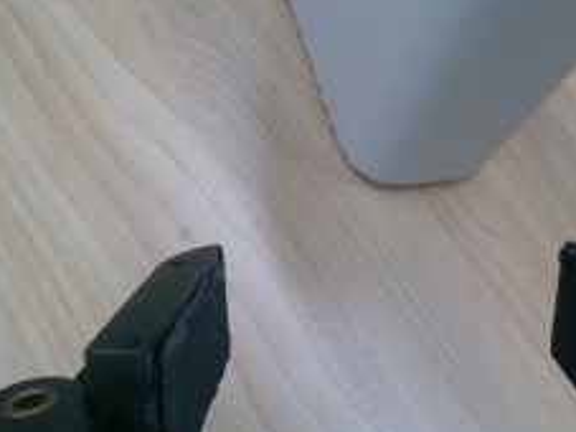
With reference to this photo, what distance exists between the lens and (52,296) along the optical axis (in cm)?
18.0

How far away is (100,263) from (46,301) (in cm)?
2.0

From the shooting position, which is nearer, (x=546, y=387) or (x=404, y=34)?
(x=404, y=34)

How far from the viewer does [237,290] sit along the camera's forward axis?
0.19 m

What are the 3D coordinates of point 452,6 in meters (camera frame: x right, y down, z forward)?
(0.046, -0.058, 0.152)

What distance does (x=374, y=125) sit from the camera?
20.4 centimetres

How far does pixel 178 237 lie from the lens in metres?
0.20

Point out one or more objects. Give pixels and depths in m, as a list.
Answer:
- bin (458,44): 0.161 m

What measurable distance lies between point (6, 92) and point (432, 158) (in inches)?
6.31

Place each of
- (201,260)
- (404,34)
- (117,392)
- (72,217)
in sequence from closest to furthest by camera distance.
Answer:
(117,392) < (201,260) < (404,34) < (72,217)

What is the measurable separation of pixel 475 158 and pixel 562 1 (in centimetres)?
8.1

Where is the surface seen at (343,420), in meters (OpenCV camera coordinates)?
(0.019, 0.068, 0.179)

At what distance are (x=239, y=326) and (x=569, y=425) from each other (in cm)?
12.9

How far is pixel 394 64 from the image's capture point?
0.596 feet

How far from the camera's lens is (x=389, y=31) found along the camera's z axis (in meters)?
0.18

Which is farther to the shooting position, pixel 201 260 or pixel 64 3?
pixel 64 3

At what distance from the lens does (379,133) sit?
0.20 meters

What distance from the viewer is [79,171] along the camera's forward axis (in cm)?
20.3
